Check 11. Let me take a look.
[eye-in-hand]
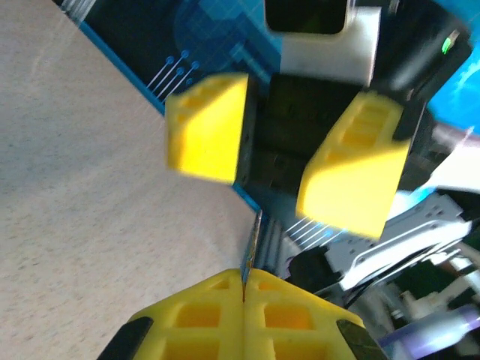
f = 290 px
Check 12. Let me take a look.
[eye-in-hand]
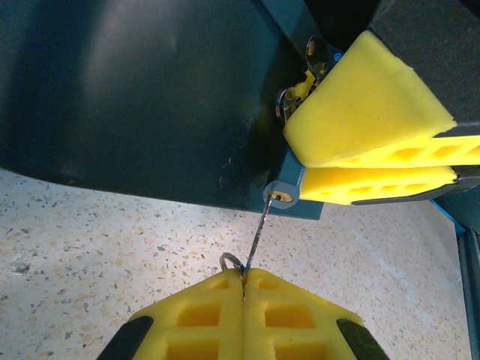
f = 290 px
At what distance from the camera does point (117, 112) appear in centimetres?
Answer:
The z-distance from the camera to point (117, 112) is 5.9 centimetres.
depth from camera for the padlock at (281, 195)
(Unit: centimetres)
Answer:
In camera coordinates, the padlock at (281, 195) has a depth of 9.1 centimetres.
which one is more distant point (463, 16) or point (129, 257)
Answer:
Of point (463, 16) and point (129, 257), the camera is farther from point (129, 257).
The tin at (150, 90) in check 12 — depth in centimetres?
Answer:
The distance between the lens and the tin at (150, 90) in check 12 is 6.3 centimetres.
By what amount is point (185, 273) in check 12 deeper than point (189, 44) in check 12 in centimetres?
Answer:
The front-to-back separation from point (189, 44) in check 12 back to point (185, 273) in check 12 is 11.6 centimetres.
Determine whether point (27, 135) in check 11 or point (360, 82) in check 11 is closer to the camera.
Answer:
From the camera's viewpoint, the closer of point (27, 135) in check 11 and point (360, 82) in check 11 is point (360, 82) in check 11.
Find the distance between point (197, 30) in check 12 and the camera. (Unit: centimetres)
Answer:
Relative to the camera, point (197, 30) in check 12 sits at a depth of 6.8 centimetres.
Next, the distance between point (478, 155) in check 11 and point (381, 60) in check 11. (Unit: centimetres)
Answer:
From point (478, 155) in check 11 to point (381, 60) in check 11 it is 19.0 centimetres.
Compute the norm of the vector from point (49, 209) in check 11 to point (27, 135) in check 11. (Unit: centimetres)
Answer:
Between point (49, 209) in check 11 and point (27, 135) in check 11, the distance is 11.8 centimetres.
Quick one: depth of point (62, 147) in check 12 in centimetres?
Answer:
From where the picture was taken, point (62, 147) in check 12 is about 5.4 centimetres away.
